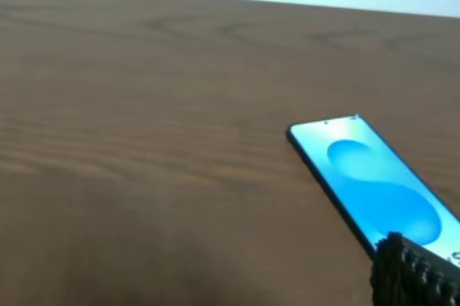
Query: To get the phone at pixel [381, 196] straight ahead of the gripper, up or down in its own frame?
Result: down
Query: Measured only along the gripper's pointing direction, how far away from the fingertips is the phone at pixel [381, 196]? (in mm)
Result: 172mm
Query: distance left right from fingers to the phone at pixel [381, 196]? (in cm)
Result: 14.5cm to the right
